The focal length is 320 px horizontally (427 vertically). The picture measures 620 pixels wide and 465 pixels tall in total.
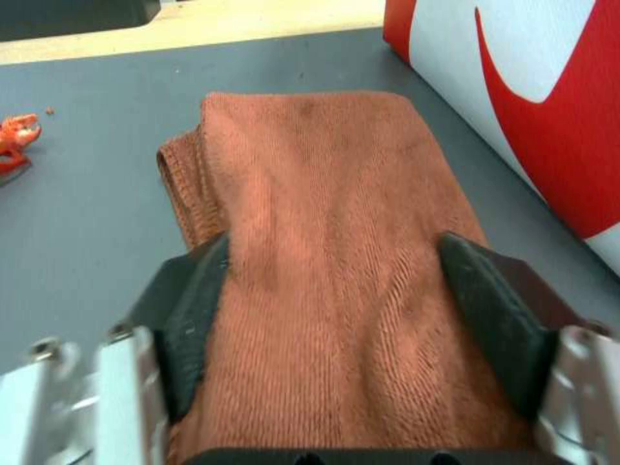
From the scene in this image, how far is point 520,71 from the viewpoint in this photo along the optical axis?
0.14m

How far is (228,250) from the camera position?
0.13 meters

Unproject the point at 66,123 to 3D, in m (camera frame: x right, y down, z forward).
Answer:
(-0.181, -0.061, 0.233)

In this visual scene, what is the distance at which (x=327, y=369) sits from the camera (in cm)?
10.3

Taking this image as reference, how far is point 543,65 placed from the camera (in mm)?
129

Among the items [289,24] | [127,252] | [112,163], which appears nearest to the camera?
[127,252]

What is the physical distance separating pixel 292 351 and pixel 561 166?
0.13m

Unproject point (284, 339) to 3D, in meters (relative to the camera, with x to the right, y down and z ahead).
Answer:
(-0.009, 0.028, 0.108)

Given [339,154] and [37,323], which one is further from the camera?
[339,154]

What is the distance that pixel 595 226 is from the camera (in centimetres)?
12.4

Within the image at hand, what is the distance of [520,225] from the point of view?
0.469 feet

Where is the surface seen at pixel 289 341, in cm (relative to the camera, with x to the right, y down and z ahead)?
(-0.7, 2.8, 10.7)

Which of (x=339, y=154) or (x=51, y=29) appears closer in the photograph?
(x=339, y=154)

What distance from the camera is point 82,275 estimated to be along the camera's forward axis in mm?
127

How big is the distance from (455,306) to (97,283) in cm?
13.8

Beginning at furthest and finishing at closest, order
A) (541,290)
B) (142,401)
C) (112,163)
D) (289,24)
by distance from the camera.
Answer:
1. (289,24)
2. (112,163)
3. (541,290)
4. (142,401)

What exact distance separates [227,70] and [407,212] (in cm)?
21.9

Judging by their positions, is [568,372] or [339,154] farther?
[339,154]

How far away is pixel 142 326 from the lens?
0.08 metres

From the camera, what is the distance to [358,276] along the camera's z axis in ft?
0.40

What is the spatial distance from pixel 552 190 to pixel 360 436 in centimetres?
12.1

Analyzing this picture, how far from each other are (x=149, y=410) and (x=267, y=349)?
4.1cm

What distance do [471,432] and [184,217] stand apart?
136mm
